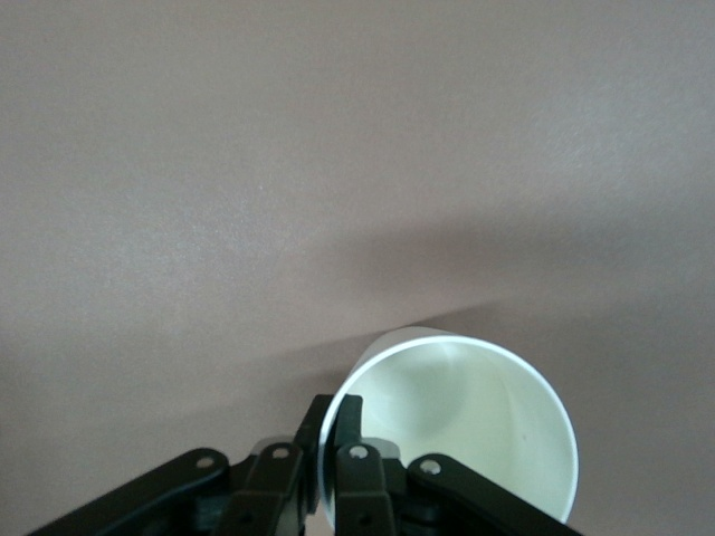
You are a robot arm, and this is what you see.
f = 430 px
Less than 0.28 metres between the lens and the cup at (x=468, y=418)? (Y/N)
Y.
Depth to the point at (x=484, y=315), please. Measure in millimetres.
Roughly 205 millimetres.
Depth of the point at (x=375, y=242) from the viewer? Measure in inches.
Roughly 8.0 inches.
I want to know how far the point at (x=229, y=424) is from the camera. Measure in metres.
Roughly 0.212 metres.
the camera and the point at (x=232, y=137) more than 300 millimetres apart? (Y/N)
N.
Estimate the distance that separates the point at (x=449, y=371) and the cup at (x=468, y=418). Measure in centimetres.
Roughly 2.3 centimetres.
